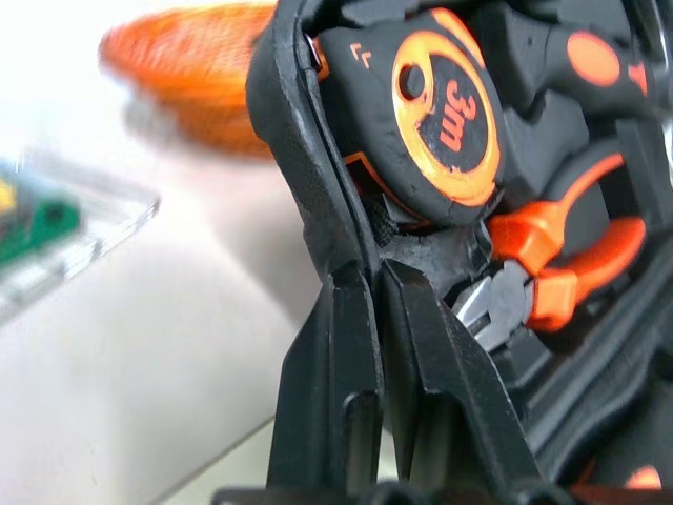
What is the distance between the camera and the surface at (631, 36)? A rough figure will do. Tell me briefly. -> About 16 cm from the camera.
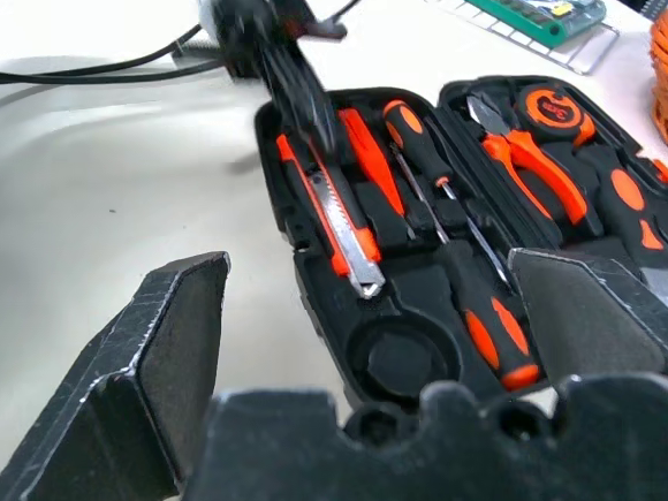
What is the distance between the camera and the surface at (487, 51)? A rough figure will do. Tell me briefly. -> About 46 cm from the camera.
